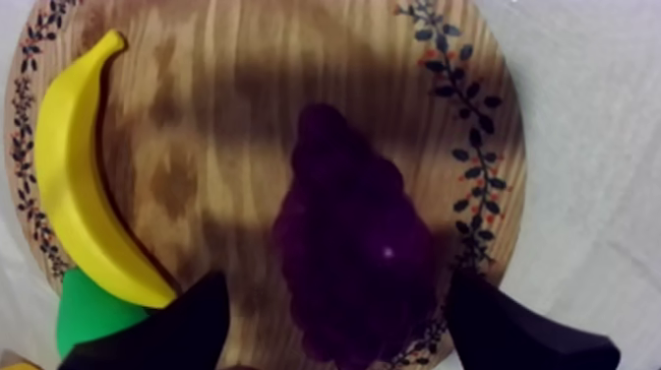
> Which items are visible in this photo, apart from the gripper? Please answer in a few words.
Banana, grapes, green object, wooden board, pale cloth
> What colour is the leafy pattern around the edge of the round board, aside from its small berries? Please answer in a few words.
Dark blue or black
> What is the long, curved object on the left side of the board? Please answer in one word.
Banana
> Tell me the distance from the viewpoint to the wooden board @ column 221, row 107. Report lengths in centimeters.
18.2 cm.
